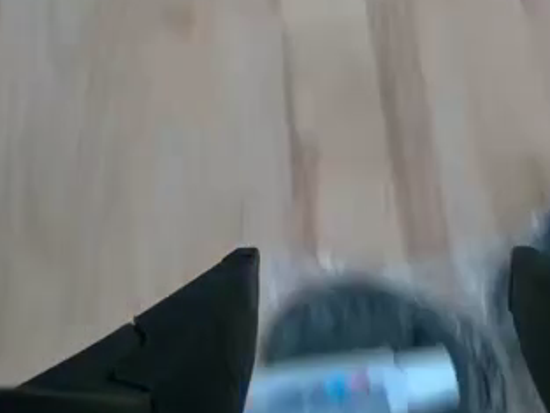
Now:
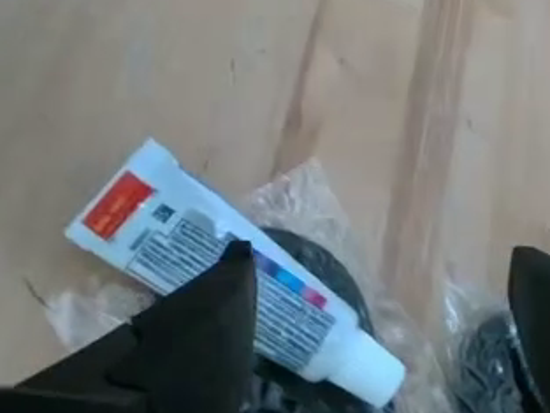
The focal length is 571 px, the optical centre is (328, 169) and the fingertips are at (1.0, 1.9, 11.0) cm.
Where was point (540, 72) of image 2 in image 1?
[487, 30]
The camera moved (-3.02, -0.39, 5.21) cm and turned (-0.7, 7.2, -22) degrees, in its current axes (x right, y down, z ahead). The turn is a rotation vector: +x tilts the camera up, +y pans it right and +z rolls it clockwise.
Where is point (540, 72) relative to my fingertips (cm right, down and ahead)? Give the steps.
Match in image 1: (487, 30)
Lens distortion: small
Corrected for the turn = (487, 30) rotated by (0.7, -7.2, 22) degrees = (454, 82)
Shift in x = 454 - 540 = -86 px
Pixels from centre = 454 - 328 = 126 px
Depth = (focal length * move right - pixels from centre * move ahead) / shift = (571 * (-3.02) - 126 * 5.21) / (-86) = (-1724.42 - 656.46) / (-86) = -2380.88 / (-86) = 27.7 cm
Right of the camera = (x - centre x) * depth / focal length = (540 - 328) * 27.7 / 571 = 10.3 cm
Down from the camera = (y - centre y) * depth / focal length = (72 - 169) * 27.7 / 571 = -4.7 cm
Offset = (right, down, depth) - fingertips = (10.3, -4.7, 27.7) - (1.0, 1.9, 11.0) = (9.3, -6.6, 16.7) cm
Would the fingertips close on that exact spot? no
